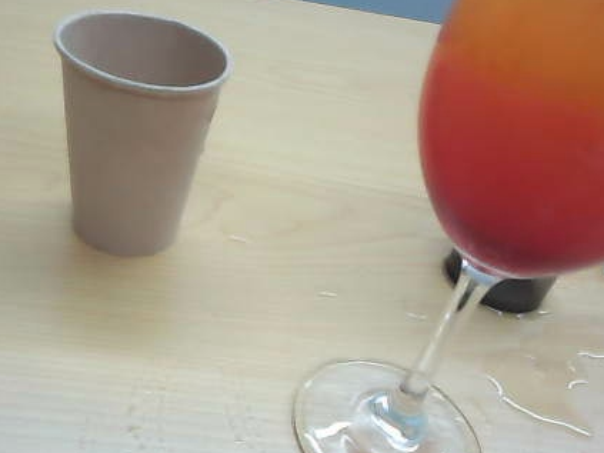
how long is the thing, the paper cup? 11.1cm, roughly.
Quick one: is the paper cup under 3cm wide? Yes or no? No
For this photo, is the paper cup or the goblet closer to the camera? That would be the goblet.
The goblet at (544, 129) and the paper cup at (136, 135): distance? Around 15.7cm, point to point.
